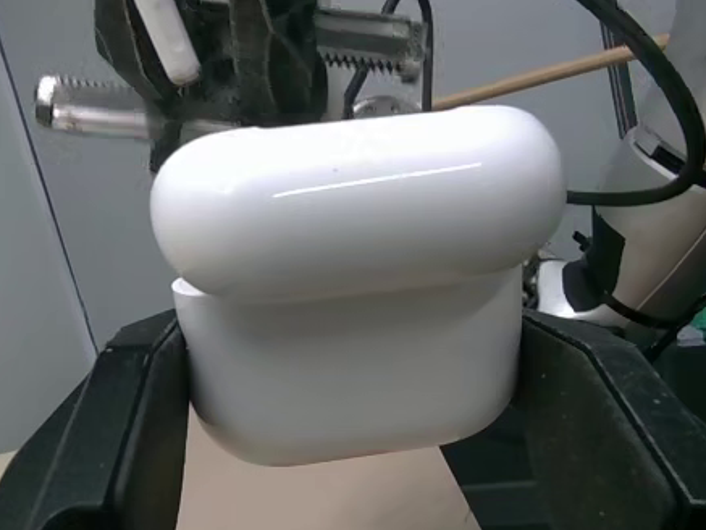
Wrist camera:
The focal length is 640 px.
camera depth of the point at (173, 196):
7.0 centimeters.
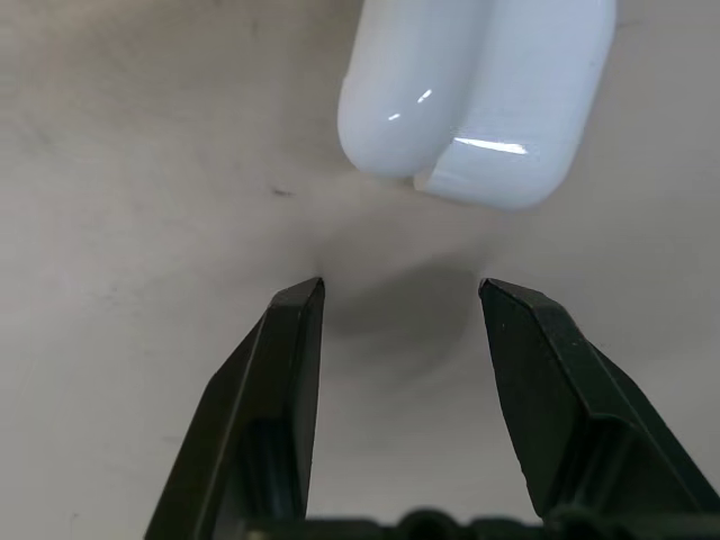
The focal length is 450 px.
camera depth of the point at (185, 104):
8.3 centimeters.
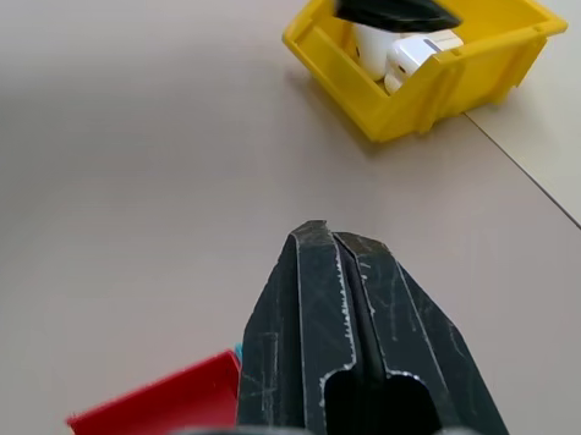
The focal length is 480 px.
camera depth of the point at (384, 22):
31.1 centimeters.
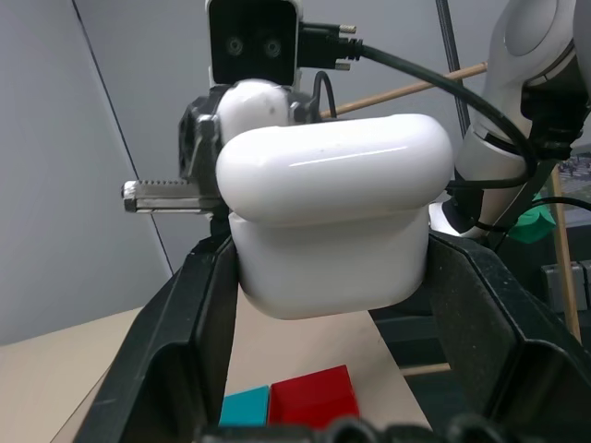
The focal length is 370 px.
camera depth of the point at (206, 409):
6.7 centimeters.
